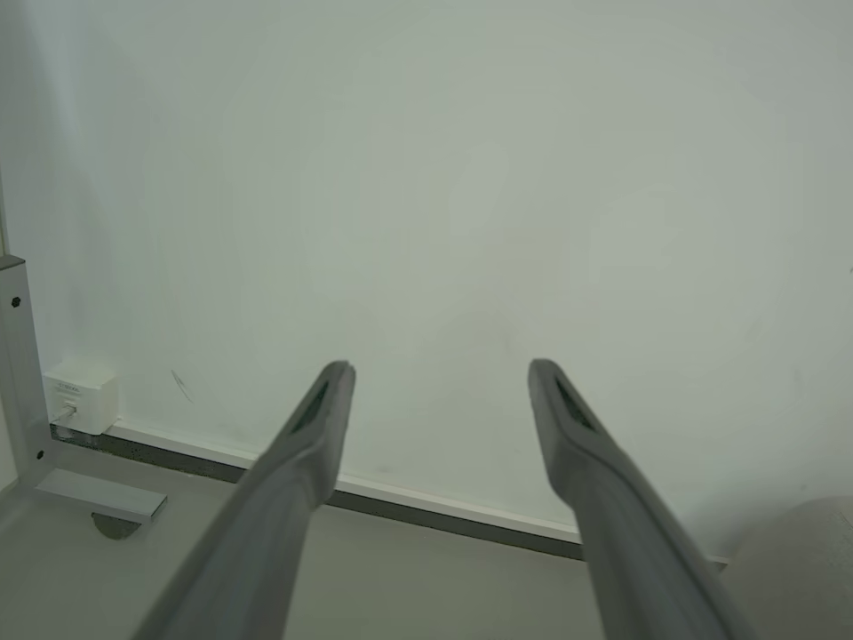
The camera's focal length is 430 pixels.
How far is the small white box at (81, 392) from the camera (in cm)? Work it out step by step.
Physical size ≈ 10.6 cm
Opposite edges: (81, 364), (81, 431)
Size in pixels = 431 - 364 = 67 px
Distance from the camera = focal length * physical size / size in pixels = 430 * 10.6 / 67 = 68.0 cm
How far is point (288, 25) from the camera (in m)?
0.48
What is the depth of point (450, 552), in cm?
73.3
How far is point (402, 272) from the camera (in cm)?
58.8
